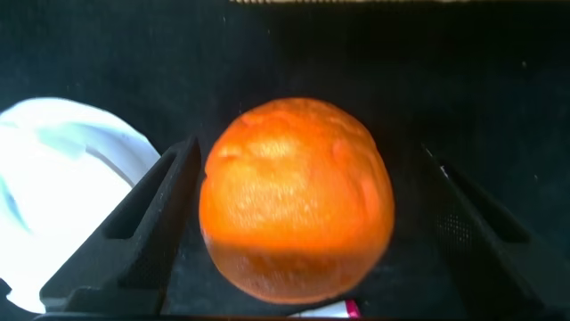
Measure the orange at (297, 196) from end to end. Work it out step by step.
Real span ~ 6.7 cm
Edge pixels: (297, 98), (297, 303)
Apparent span = 303 - 98 = 205 px
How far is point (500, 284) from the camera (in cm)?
7.2
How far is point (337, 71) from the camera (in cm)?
12.7
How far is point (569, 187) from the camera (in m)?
0.14
